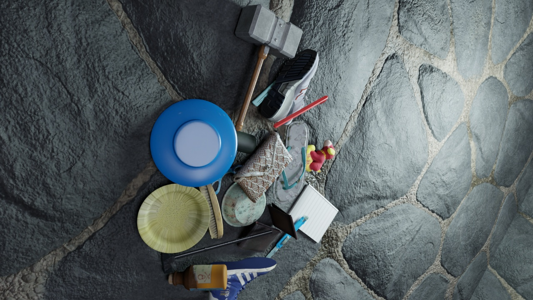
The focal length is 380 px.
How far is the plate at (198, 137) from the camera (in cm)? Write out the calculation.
Opposite edges: (149, 142), (237, 142)
Physical size parallel to the image plane ≈ 22.2 cm
Apparent size = 237 − 149 = 88 px
Depth = focal length × physical size ÷ apparent size = 380 × 22.2 ÷ 88 = 95.9 cm
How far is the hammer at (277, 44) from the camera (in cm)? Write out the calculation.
Opposite edges: (274, 13), (236, 130)
Physical size parallel to the image plane ≈ 32.9 cm
Apparent size = √((274 − 236)² + (130 − 13)²) = 123 px
Depth = focal length × physical size ÷ apparent size = 380 × 32.9 ÷ 123 = 101.6 cm
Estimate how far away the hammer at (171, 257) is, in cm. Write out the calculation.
Opposite edges: (160, 256), (272, 232)
Physical size parallel to the image plane ≈ 32.3 cm
Apparent size = √((272 − 160)² + (256 − 232)²) = 115 px
Depth = focal length × physical size ÷ apparent size = 380 × 32.3 ÷ 115 = 106.7 cm
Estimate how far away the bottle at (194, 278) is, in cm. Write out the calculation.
Opposite edges: (168, 278), (227, 277)
Physical size parallel to the image plane ≈ 16.3 cm
Apparent size = √((227 − 168)² + (278 − 277)²) = 59 px
Depth = focal length × physical size ÷ apparent size = 380 × 16.3 ÷ 59 = 105.0 cm
